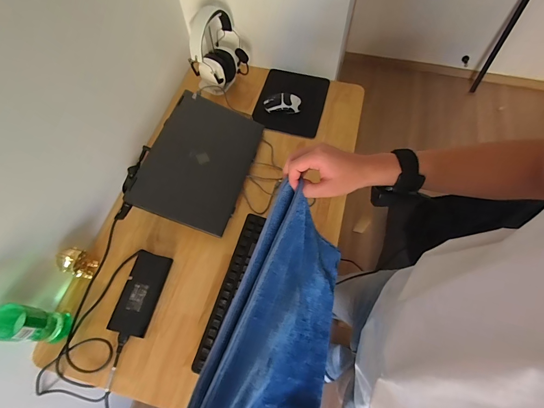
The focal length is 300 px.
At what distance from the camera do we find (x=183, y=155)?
77.8cm

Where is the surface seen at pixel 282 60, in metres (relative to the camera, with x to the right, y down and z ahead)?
(0.035, -0.489, 1.028)

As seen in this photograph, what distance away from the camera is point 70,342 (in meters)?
0.65

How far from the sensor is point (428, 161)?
1.406 feet

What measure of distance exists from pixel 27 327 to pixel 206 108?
63.2 centimetres

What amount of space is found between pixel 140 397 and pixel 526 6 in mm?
2802

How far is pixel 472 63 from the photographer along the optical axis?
216.6 cm

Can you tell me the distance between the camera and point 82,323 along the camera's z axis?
0.67 metres

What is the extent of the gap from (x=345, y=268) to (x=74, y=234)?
0.80 m

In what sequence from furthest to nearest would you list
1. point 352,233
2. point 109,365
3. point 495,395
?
point 352,233, point 109,365, point 495,395

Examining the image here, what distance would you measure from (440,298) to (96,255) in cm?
74.0

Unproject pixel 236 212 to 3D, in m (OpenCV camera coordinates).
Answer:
(-0.093, 0.023, 0.789)

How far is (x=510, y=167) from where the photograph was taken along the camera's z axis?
1.276ft

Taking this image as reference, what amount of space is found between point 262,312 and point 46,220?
1.840 ft

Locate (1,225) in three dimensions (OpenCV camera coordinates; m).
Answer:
(-0.555, 0.045, 0.617)

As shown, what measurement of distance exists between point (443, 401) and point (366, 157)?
29.1 centimetres

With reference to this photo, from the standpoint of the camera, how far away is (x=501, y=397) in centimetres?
21.2

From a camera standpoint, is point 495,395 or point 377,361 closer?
point 495,395

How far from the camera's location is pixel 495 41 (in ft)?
7.02

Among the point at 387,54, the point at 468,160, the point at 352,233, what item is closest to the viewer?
the point at 468,160

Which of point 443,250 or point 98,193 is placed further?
point 98,193

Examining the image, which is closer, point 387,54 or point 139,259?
point 139,259

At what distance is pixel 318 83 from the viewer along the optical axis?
40.40 inches
